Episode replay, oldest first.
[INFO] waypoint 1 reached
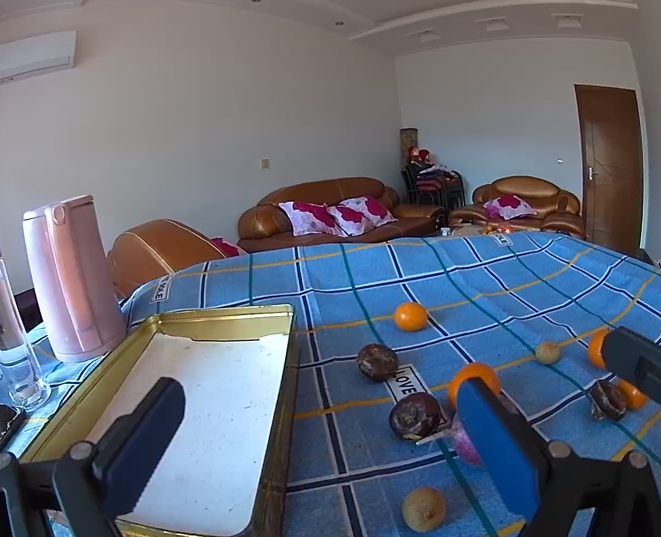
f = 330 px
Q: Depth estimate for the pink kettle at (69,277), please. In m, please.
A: 0.30
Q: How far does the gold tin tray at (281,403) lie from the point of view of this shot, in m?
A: 0.22
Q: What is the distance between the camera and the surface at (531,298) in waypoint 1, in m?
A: 0.42
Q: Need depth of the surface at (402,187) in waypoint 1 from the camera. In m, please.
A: 4.46
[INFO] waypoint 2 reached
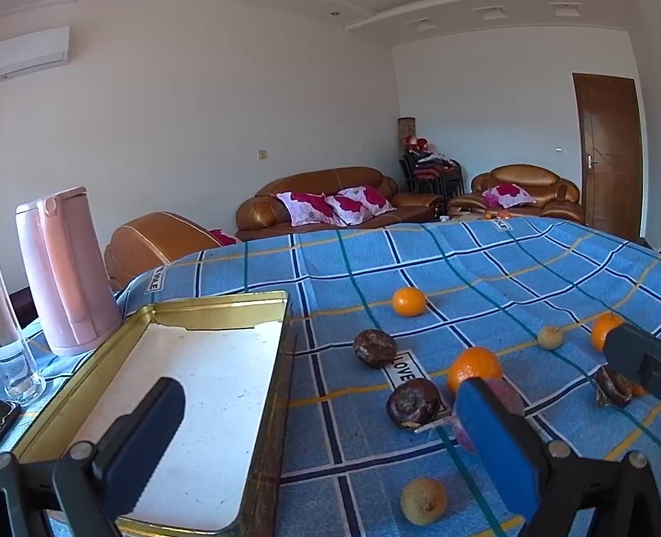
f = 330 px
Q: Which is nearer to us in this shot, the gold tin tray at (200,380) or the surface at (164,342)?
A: gold tin tray at (200,380)
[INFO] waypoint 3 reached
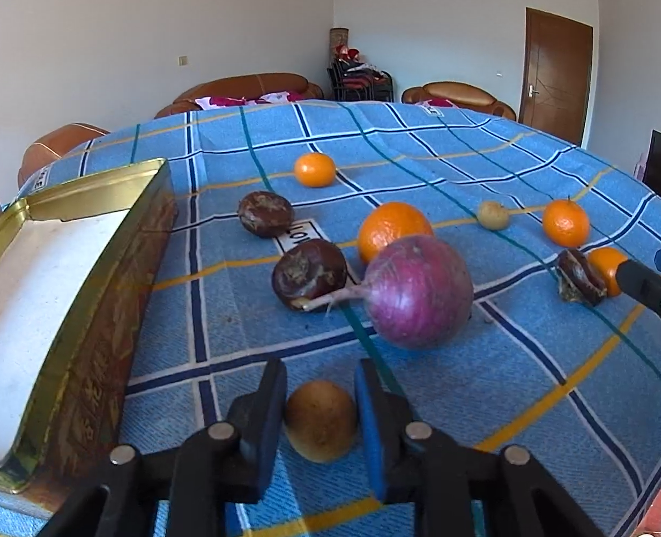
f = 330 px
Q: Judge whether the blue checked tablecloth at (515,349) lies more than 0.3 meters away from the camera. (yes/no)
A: no
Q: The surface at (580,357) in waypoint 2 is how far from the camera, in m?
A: 0.24
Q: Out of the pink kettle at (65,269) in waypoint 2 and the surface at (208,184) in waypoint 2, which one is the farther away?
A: surface at (208,184) in waypoint 2
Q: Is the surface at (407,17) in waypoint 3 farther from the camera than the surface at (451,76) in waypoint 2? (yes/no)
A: no
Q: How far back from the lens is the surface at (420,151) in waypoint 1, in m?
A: 4.09
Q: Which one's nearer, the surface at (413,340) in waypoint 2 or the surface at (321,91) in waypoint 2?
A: surface at (413,340) in waypoint 2
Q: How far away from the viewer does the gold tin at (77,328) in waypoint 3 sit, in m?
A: 0.09
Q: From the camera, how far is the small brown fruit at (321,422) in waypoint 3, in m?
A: 0.10
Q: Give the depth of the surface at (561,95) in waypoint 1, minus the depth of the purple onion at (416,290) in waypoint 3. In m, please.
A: 2.77
